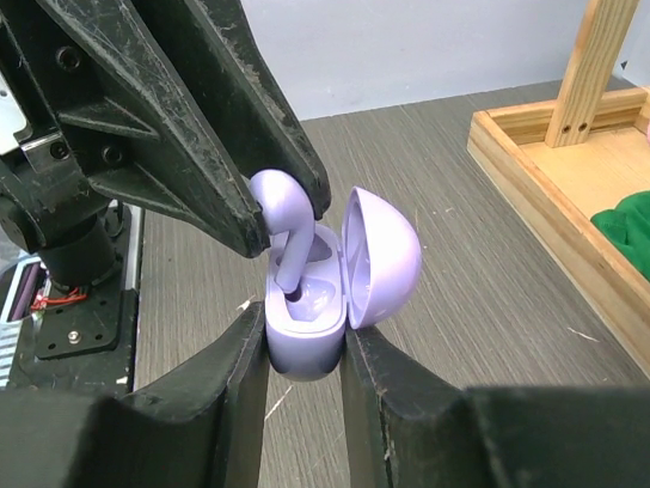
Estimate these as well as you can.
Question: From the camera, how far is the spot at <175, 346>?
A: 19.8 cm
B: 40.1 cm
Answer: B: 40.1 cm

Question: From the camera, how far is the spot at <382, 73>?
A: 72.1 cm
B: 50.6 cm
C: 35.5 cm
Answer: A: 72.1 cm

Question: From the camera, how far is the spot at <216, 403>?
A: 4.6 cm
B: 7.2 cm
C: 11.3 cm
Answer: B: 7.2 cm

Question: From the camera, how far is the spot at <525, 87>?
A: 110.0 cm
B: 46.4 cm
C: 71.4 cm
D: 169.4 cm
Answer: C: 71.4 cm

Question: From the camera, how far is the spot at <363, 73>?
A: 113.3 cm
B: 71.4 cm
Answer: B: 71.4 cm

Question: From the camera, how far is the spot at <560, 22>?
A: 45.5 cm
B: 72.5 cm
Answer: B: 72.5 cm

